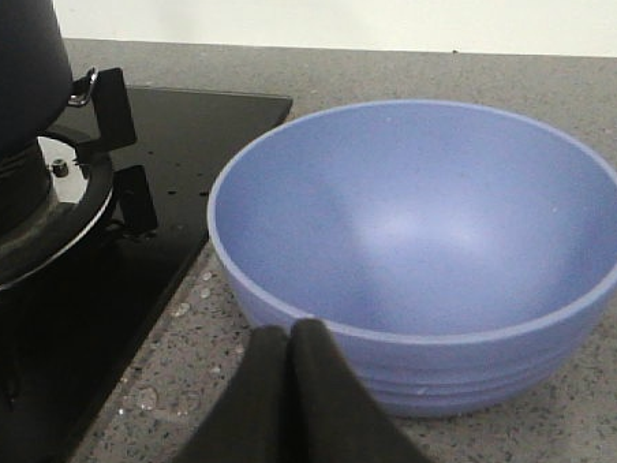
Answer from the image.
(1) depth of the spot at pixel (422, 455)
Measure in cm.
Solution: 7.6 cm.
(2) Need to know if the spot at pixel (328, 67) is further from the camera than the spot at pixel (175, 447).
Solution: Yes.
(3) The spot at pixel (73, 7) and the spot at pixel (550, 60): which one is nearer to the camera?
Solution: The spot at pixel (550, 60).
(4) Could you tell me how far apart the spot at pixel (328, 67) and the spot at pixel (285, 145) really are? Measure in cm.
Solution: 24.4 cm.
(5) At what distance from the camera does the spot at pixel (321, 138) appear? Measure in cm.
Solution: 29.6 cm.
